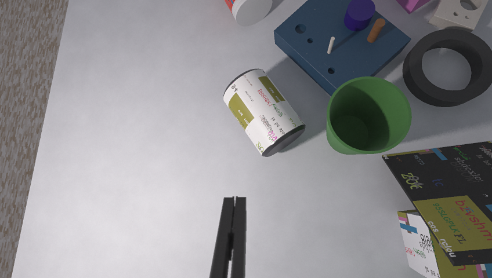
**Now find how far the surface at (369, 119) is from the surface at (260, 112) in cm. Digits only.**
16

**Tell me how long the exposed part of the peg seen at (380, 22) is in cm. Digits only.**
4

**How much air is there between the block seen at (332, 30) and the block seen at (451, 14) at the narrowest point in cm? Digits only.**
6

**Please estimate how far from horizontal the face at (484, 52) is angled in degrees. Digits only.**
0

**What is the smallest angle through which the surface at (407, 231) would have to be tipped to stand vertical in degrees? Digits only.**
0

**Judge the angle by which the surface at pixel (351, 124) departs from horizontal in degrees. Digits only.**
0

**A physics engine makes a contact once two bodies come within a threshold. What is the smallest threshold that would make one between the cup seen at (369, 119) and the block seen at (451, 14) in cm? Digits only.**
18

